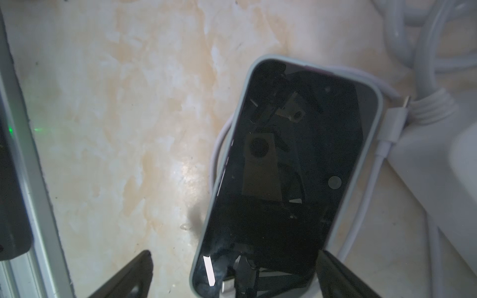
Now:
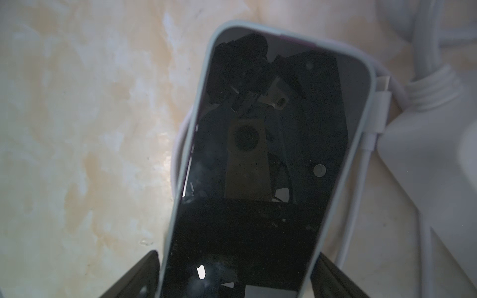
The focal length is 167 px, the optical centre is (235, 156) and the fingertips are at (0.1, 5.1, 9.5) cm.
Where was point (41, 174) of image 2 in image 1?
[108, 167]
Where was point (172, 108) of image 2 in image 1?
[214, 118]
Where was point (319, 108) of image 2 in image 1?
[336, 121]
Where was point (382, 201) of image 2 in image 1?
[392, 202]
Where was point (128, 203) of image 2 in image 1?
[173, 193]
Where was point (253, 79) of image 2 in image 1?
[272, 94]
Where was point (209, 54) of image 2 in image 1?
[247, 83]
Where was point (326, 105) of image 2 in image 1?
[342, 118]
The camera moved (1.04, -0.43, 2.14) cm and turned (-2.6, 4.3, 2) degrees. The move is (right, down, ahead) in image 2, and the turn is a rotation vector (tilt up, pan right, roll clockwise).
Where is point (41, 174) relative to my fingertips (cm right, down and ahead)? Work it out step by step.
Match in image 1: (108, 167)
Lens distortion: small
With the camera's turn undone = (108, 167) rotated by (2.6, -4.3, -2) degrees = (88, 165)
Shift in x = 88 - 41 = 47 px
Pixels from centre = 88 - 235 = -147 px
Depth = (focal length * move right - pixels from centre * move ahead) / shift = (167 * 1.04 - (-147) * 2.14) / 47 = (173.68 - (-314.58)) / 47 = 488.26 / 47 = 10.4 cm
Right of the camera ≈ -12.2 cm
Down from the camera ≈ 1.0 cm
Offset = (right, down, depth) - fingertips = (-12.2, 1.0, 10.4) - (0.1, 5.1, 9.5) = (-12.3, -4.1, 0.9) cm
Between the fingers? no
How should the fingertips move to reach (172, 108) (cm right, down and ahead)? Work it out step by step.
Match in image 1: (214, 118)
Lens distortion: small
With the camera's turn undone = (214, 118) rotated by (2.6, -4.3, -2) degrees = (199, 110)
Shift in x = 199 - 172 = 27 px
Pixels from centre = 199 - 235 = -36 px
Depth = (focal length * move right - pixels from centre * move ahead) / shift = (167 * 1.04 - (-36) * 2.14) / 27 = (173.68 - (-77.04)) / 27 = 250.72 / 27 = 9.3 cm
Right of the camera ≈ -3.5 cm
Down from the camera ≈ -2.5 cm
Offset = (right, down, depth) - fingertips = (-3.5, -2.5, 9.3) - (0.1, 5.1, 9.5) = (-3.6, -7.6, -0.2) cm
Between the fingers? no
